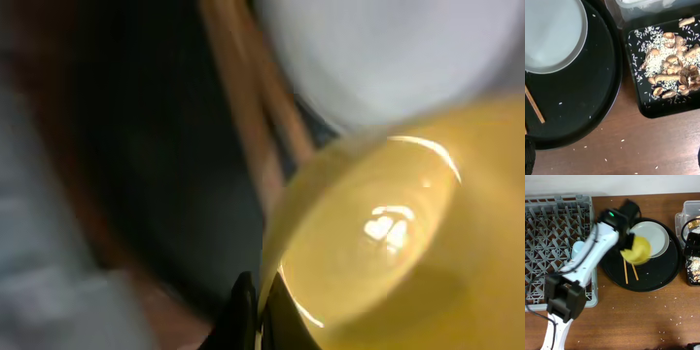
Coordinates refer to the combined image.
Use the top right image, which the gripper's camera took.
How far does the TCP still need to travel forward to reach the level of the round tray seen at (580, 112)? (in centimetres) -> 23.3cm
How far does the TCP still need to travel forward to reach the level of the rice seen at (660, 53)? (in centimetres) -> 27.2cm
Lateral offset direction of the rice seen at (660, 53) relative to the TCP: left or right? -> right
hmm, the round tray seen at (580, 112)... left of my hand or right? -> left
